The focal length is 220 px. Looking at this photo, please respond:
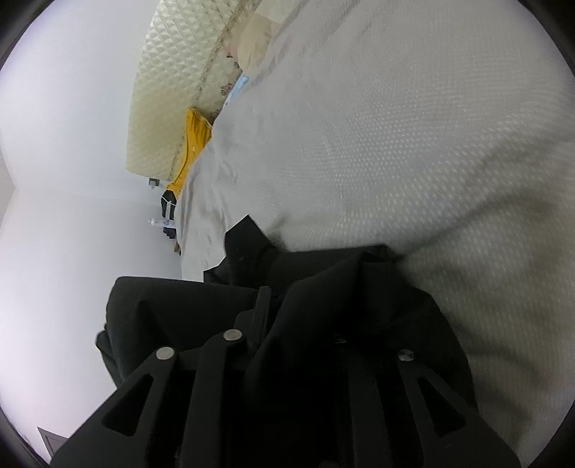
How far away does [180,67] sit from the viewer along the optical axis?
0.692 m

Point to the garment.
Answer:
(248,234)

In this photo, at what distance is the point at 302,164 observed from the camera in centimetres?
28.0

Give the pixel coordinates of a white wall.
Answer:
(72,179)

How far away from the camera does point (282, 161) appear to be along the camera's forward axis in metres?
0.323

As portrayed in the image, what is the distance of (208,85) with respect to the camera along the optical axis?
808 millimetres

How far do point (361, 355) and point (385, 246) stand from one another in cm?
11.0

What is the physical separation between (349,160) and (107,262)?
1.770 m

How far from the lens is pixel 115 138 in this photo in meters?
0.981

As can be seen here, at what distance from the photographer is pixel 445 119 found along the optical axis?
109 millimetres

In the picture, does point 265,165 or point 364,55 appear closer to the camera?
point 364,55

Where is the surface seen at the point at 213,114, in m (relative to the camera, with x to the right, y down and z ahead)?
(-0.363, -0.621, 0.959)

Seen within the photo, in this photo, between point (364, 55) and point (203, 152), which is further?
point (203, 152)

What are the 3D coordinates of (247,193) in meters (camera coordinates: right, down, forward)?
(-0.074, -0.086, 0.426)

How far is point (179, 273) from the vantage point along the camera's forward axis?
5.127 ft

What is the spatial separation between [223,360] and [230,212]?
0.442 meters

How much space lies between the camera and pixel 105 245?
129.8cm

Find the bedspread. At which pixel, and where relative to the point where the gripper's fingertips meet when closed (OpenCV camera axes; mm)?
(413, 143), offset (94, -106, 5)

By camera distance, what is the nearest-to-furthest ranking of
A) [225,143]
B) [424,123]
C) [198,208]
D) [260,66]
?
[424,123]
[260,66]
[225,143]
[198,208]

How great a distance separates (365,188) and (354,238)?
0.044 meters
